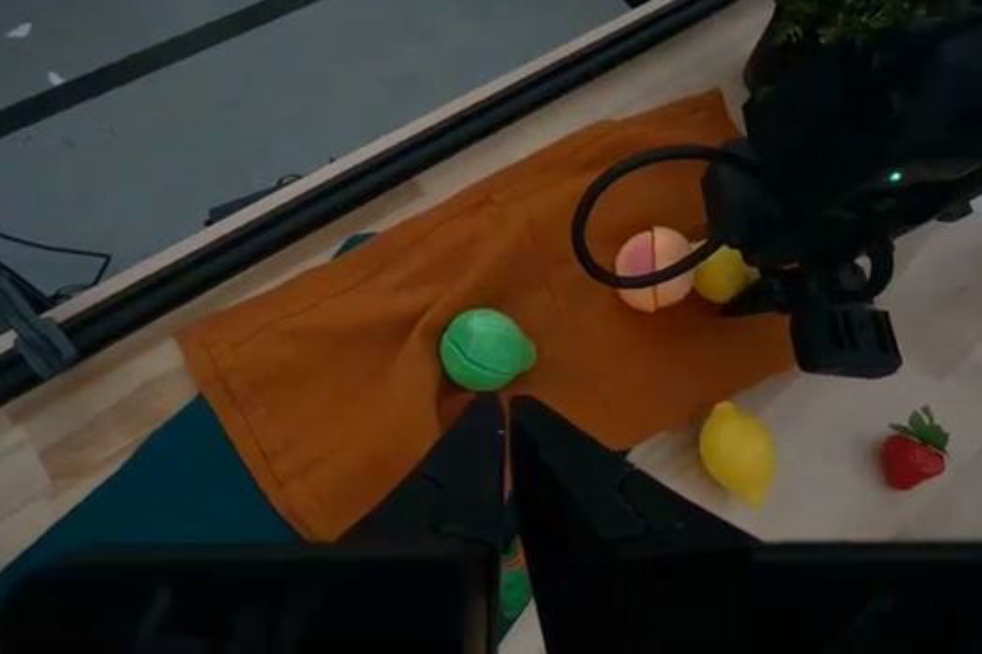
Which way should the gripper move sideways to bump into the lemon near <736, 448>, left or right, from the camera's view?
right

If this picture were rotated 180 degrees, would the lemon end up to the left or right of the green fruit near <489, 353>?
left

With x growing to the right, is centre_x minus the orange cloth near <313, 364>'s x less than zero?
no

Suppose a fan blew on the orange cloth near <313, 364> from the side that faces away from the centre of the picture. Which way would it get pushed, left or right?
right

